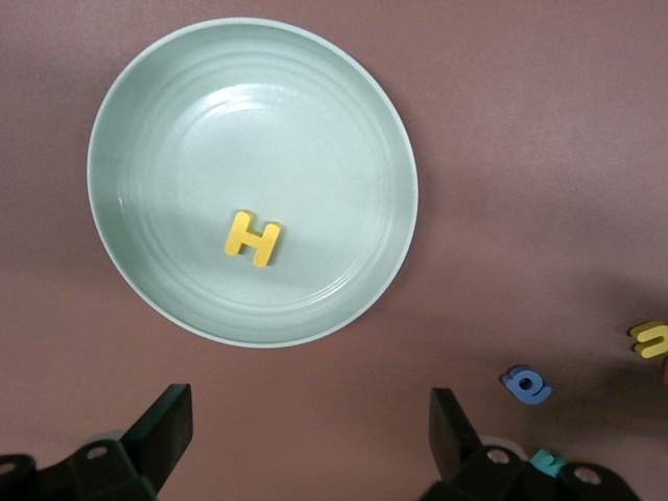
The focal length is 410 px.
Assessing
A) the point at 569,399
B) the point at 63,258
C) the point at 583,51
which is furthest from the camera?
the point at 569,399

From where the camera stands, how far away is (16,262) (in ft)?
0.942

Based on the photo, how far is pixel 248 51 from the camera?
23.1cm

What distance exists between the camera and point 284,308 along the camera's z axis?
11.12 inches

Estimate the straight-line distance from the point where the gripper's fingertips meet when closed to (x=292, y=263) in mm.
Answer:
128

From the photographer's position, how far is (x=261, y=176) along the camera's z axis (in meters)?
0.261

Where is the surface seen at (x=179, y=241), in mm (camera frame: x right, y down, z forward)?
(-108, -9, 275)

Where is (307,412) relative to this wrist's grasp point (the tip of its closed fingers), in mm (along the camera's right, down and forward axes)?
(-14, 64, 158)

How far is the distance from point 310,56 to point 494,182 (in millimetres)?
137

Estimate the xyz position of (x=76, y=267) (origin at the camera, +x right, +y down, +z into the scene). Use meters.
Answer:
(-0.187, 0.009, 0.287)

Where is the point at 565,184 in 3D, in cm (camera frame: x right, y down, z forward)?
(14.7, -4.6, 26.0)

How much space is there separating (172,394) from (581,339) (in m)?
0.285

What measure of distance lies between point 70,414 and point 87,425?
16 mm

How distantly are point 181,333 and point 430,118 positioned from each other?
9.14 inches

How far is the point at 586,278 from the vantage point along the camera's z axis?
0.281 m

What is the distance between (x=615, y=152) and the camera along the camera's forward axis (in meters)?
0.253

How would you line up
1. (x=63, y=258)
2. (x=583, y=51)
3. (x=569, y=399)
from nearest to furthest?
1. (x=583, y=51)
2. (x=63, y=258)
3. (x=569, y=399)

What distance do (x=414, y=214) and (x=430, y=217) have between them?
32mm

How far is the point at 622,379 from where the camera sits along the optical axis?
12.05 inches

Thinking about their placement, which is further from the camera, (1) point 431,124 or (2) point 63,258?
(2) point 63,258

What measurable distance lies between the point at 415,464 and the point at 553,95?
295 mm

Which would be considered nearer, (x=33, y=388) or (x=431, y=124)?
(x=431, y=124)

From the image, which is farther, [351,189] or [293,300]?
[293,300]

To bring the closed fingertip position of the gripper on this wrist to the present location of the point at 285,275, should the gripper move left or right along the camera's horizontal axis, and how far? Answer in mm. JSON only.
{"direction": "left", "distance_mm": 25}

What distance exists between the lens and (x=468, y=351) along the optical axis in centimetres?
30.1

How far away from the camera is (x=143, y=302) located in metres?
0.295

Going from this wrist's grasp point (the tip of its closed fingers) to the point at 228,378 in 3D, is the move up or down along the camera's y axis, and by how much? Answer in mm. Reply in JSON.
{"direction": "down", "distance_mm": 34}
